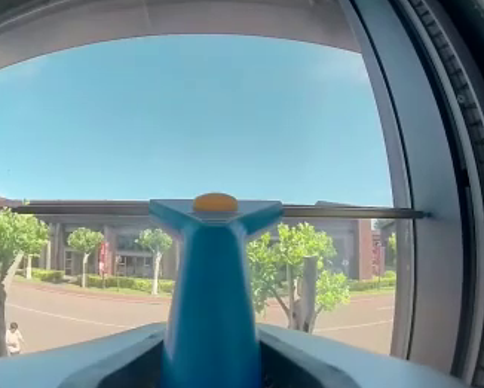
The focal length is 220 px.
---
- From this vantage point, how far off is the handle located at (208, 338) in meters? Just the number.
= 0.066
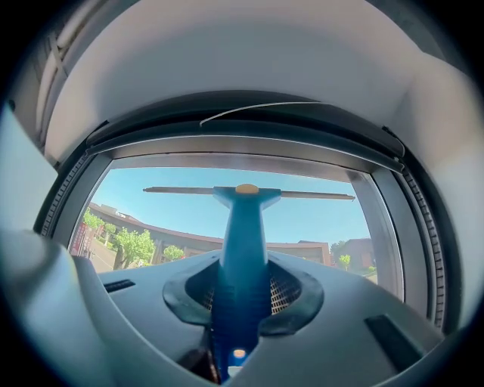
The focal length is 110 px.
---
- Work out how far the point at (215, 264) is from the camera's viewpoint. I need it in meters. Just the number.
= 0.077
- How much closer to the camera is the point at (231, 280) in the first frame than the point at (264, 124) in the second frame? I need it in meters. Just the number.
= 0.043
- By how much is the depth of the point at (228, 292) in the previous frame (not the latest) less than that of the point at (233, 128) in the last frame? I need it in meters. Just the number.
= 0.049
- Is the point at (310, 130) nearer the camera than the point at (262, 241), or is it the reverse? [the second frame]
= point at (262, 241)
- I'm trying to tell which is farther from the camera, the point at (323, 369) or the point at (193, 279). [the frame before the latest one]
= point at (193, 279)
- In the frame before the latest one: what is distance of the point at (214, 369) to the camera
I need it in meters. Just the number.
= 0.060
